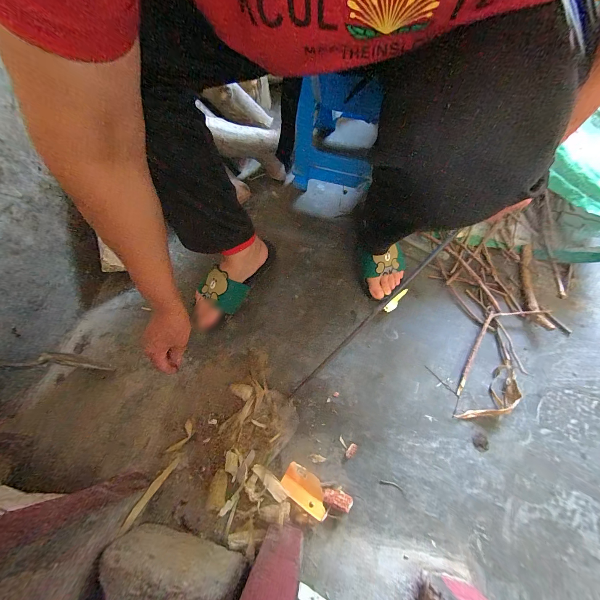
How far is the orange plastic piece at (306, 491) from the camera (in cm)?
43.2
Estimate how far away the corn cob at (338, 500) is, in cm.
42.5
